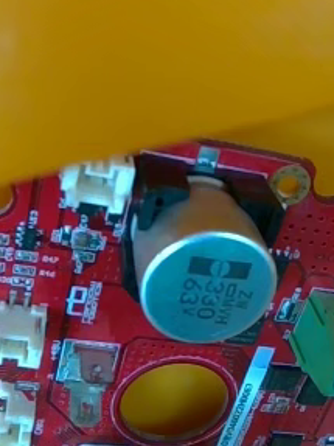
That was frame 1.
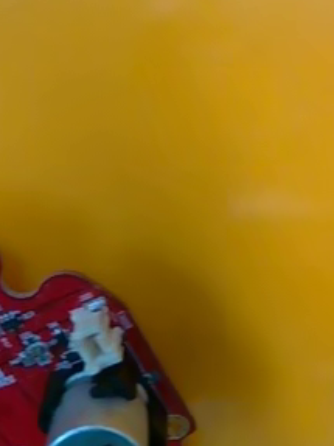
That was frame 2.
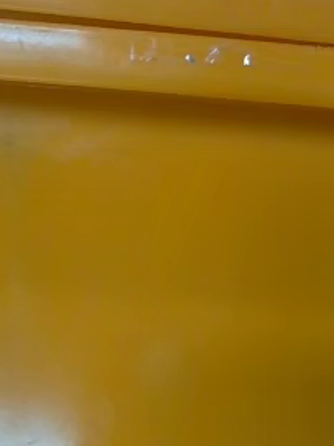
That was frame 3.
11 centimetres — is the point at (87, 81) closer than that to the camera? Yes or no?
no
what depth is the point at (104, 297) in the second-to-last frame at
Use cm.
The scene depth at the point at (104, 297) in the second-to-last frame is 10.2 centimetres.
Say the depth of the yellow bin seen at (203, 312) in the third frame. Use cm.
The camera is separated from the yellow bin seen at (203, 312) in the third frame by 24.6 centimetres.
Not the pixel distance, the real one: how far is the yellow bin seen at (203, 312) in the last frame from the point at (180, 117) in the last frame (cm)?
The yellow bin seen at (203, 312) in the last frame and the point at (180, 117) in the last frame are 7.8 centimetres apart.
